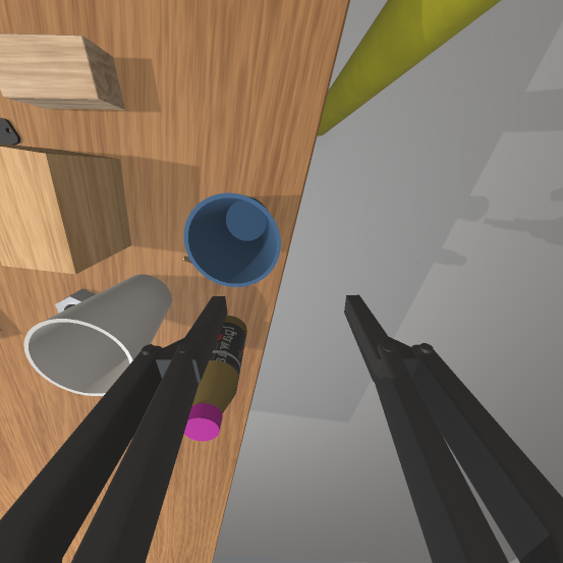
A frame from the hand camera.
What's the z-distance of the cup at (232, 239) from the camera in cm? Leave out the unit.
24.4
Is the block at (58, 209) less than 7.4 cm out from the lens? Yes or no?
No.
So how far away from us is the bottle at (218, 382) in this picture in cm? Leave out the unit.
21.1
